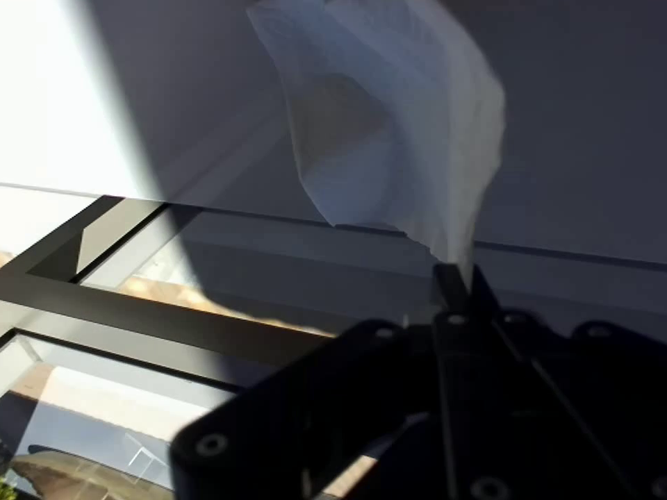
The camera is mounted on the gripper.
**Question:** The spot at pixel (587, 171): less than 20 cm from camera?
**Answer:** No.

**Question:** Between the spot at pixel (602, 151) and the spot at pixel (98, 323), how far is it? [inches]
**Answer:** Somewhere around 19.7 in.

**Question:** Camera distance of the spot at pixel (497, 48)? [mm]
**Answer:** The depth is 279 mm.

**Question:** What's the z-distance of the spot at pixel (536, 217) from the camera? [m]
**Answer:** Looks like 0.333 m.

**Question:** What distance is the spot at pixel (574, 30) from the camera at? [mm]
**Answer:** About 257 mm from the camera.

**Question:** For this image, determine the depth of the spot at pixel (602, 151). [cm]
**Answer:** Looks like 28.9 cm.

